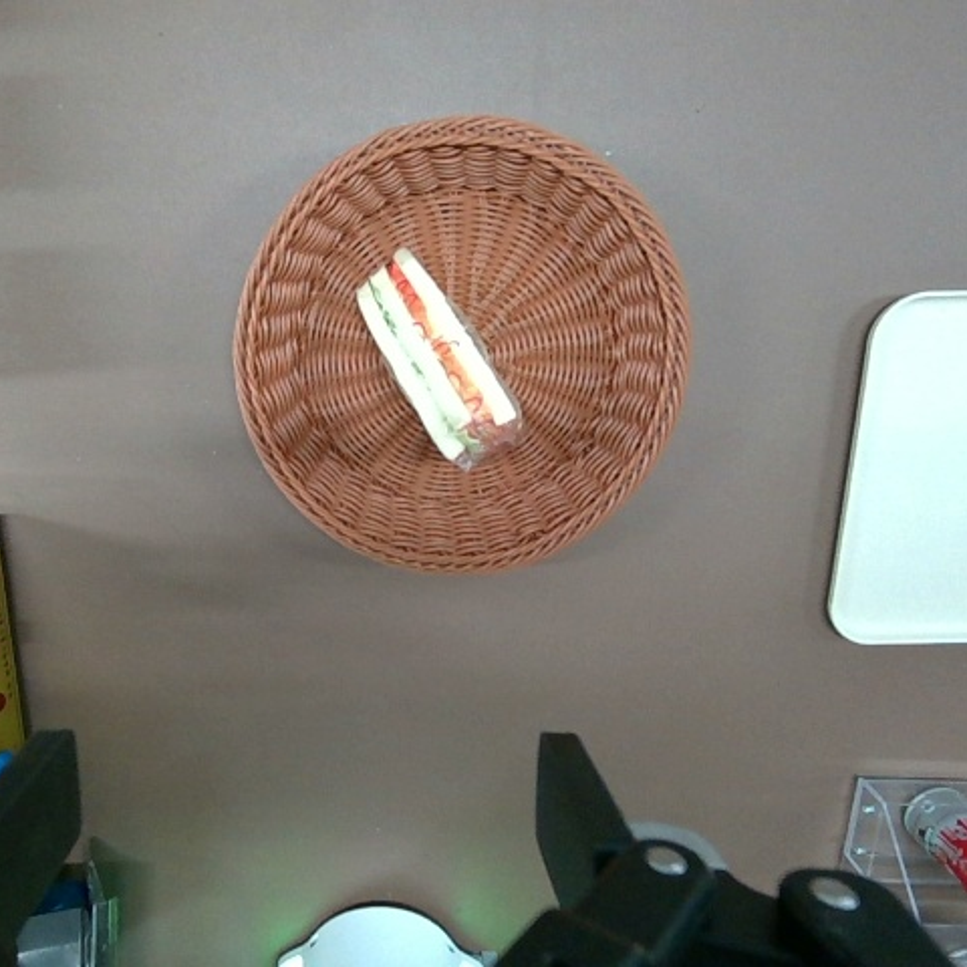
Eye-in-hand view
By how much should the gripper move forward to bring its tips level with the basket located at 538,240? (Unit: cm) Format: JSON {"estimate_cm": 39.0}
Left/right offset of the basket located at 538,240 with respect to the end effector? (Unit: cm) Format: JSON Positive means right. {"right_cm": 12.6}
